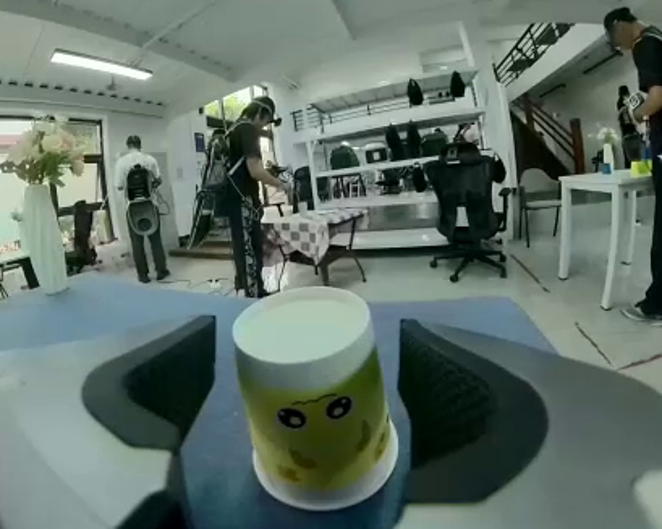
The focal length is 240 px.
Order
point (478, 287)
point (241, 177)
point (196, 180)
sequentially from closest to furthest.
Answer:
point (241, 177)
point (478, 287)
point (196, 180)

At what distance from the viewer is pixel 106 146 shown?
8.947ft

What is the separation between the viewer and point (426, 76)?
6.100ft

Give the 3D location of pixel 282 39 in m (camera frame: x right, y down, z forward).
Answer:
(-0.586, -2.830, 2.227)

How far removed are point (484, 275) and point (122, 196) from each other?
4830 millimetres

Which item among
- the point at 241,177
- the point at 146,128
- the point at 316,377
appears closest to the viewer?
the point at 316,377

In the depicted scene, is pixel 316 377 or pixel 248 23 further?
pixel 248 23

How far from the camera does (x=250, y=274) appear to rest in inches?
67.38

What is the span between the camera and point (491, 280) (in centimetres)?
180.5

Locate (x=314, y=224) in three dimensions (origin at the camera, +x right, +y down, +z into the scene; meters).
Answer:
(-0.103, -0.259, 1.562)

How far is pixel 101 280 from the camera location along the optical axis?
0.395 metres

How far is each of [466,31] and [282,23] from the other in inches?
88.35

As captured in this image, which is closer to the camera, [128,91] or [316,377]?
[316,377]

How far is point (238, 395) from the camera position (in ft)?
0.555

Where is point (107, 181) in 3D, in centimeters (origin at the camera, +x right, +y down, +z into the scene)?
(-369.1, -115.8, 293.5)

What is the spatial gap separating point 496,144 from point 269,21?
296.0 cm

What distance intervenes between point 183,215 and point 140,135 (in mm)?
1756

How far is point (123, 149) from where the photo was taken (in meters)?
3.024

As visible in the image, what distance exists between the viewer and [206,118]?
4.636 metres

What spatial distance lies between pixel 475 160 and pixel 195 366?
1.902 m

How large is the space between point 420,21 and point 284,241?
3070mm

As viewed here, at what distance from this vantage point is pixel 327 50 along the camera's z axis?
2427mm

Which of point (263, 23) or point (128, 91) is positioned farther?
point (128, 91)
